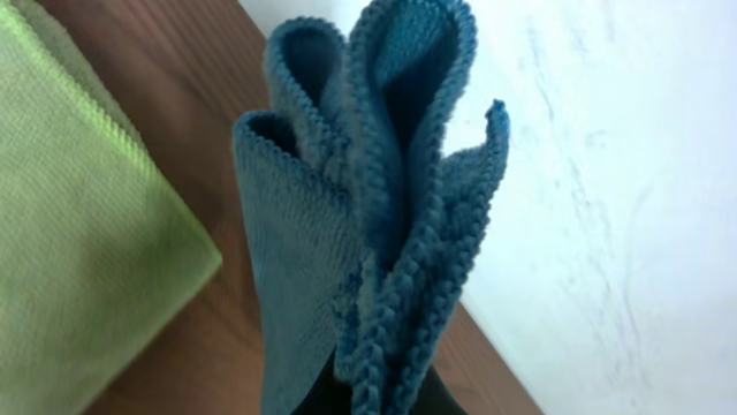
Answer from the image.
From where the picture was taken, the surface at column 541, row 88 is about 24.4 centimeters away.
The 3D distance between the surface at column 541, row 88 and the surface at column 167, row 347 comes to 27.3 centimeters.
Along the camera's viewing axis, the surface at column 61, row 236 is 13.0 centimeters out.
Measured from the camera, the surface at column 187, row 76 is 21.2 centimeters away.
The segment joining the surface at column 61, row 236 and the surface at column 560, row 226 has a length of 33.8 centimeters.
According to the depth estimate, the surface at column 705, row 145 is 23.5 centimeters from the camera.
